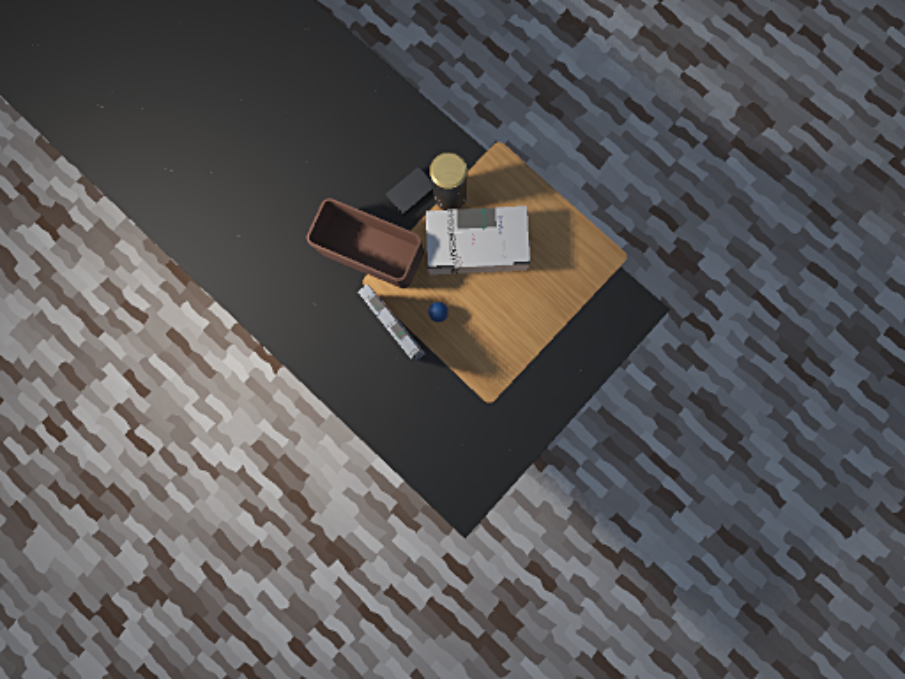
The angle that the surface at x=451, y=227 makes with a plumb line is 90°.
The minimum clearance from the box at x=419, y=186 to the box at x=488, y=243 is 3.8 cm.
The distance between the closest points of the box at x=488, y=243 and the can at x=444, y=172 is 1.4 cm.
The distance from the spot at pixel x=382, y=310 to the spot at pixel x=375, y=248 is 17.4 cm.
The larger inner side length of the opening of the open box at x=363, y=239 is 19.3 cm.
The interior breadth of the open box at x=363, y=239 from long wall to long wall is 8.7 cm.
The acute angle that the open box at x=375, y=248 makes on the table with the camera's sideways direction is 23°.
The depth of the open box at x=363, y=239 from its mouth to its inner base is 7.2 cm.
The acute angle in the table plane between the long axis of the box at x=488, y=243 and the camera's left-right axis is 3°.
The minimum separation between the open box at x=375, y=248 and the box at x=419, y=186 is 4.3 cm.
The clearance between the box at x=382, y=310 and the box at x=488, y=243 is 10.6 cm.
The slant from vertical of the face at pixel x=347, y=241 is 90°.
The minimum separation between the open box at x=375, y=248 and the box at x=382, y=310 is 2.9 cm.
